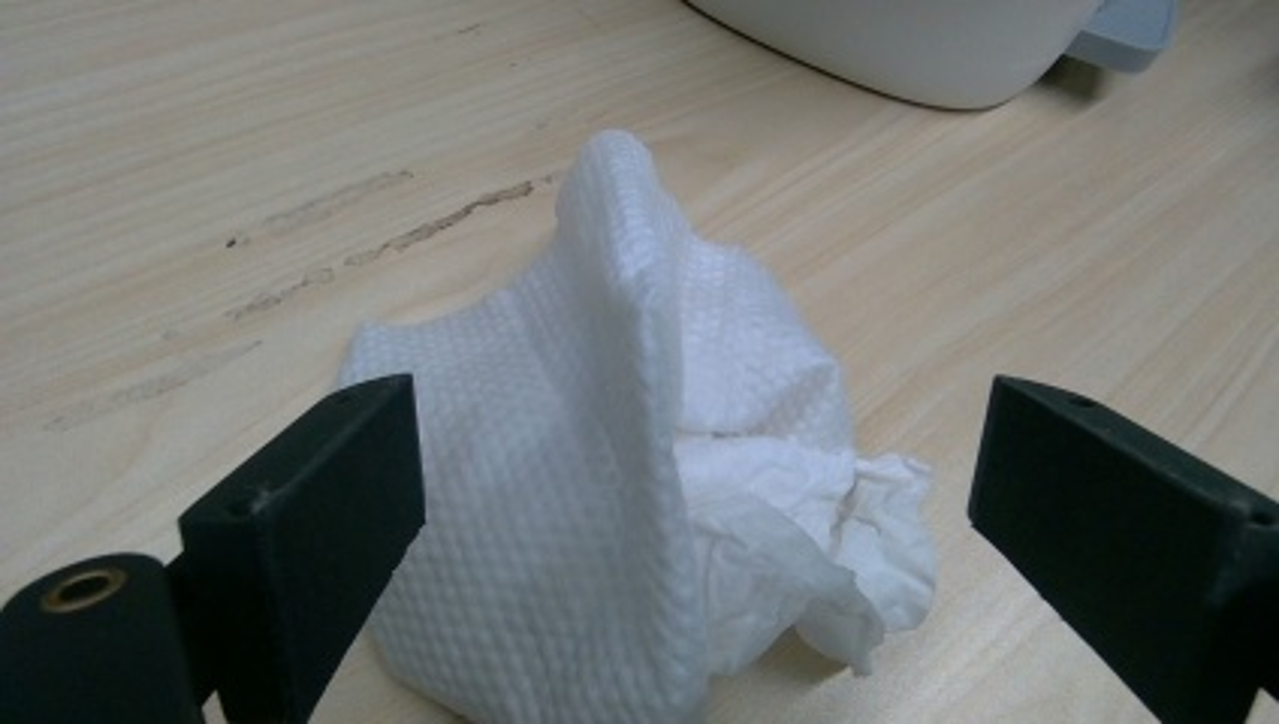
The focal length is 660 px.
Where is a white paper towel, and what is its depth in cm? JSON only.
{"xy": [665, 517], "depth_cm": 10.6}
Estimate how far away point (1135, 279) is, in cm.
22.0
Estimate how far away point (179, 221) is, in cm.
18.5
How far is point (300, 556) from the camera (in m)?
0.07
